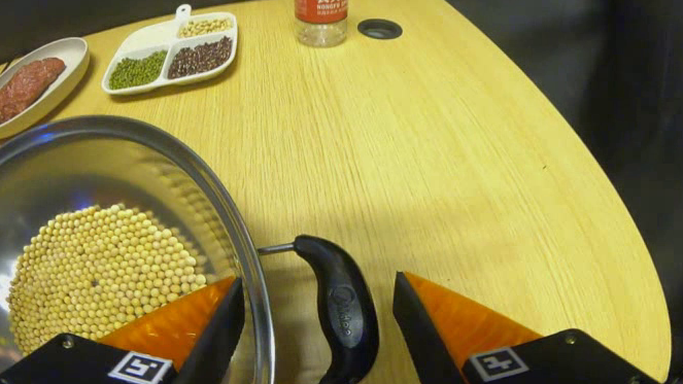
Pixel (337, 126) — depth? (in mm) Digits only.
237
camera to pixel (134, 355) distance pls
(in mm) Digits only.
69
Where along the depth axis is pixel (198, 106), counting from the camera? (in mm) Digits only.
251
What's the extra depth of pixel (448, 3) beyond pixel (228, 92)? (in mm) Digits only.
152
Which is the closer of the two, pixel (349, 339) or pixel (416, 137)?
pixel (349, 339)
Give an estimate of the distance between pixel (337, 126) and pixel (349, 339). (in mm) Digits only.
172
